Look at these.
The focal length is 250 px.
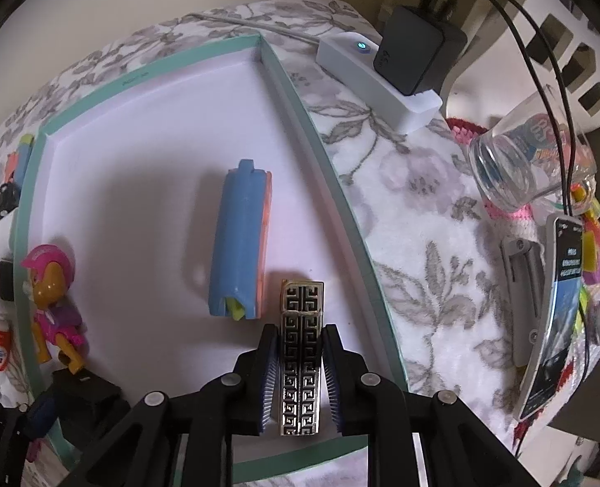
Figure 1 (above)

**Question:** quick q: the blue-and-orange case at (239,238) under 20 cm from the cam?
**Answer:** Yes

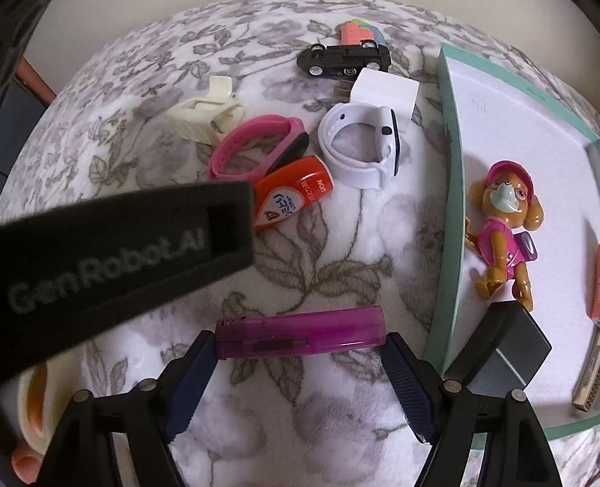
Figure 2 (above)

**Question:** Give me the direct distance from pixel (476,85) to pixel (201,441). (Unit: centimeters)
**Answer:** ~36.1 cm

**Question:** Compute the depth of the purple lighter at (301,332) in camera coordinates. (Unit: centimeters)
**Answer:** ~10.7 cm

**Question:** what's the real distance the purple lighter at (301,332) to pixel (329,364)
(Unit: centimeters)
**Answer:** ~3.0 cm

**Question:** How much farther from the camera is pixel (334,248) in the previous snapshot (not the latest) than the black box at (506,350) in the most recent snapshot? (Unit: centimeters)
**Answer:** 6.3 cm

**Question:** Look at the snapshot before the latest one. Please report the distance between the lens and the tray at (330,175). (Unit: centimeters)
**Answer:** ~13.1 cm

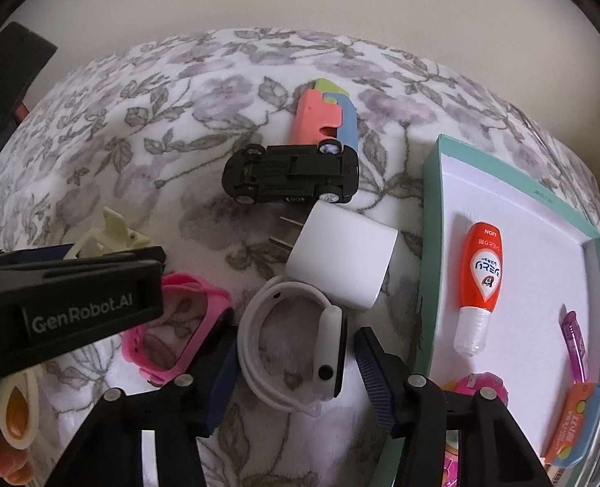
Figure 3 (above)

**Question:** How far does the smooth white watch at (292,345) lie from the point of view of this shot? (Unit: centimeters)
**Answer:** ~11.8 cm

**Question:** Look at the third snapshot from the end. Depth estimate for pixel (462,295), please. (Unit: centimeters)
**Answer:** ~14.5 cm

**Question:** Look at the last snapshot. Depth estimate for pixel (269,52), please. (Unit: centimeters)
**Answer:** ~23.2 cm

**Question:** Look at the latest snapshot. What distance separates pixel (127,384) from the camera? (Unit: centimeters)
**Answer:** ~10.5 cm

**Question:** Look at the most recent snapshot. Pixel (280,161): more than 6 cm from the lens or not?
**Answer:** Yes

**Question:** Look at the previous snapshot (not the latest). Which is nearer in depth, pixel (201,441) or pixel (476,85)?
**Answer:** Pixel (201,441)

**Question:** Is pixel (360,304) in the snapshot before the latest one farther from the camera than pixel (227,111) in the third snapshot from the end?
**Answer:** No

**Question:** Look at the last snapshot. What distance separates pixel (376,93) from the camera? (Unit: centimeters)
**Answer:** ~19.5 cm

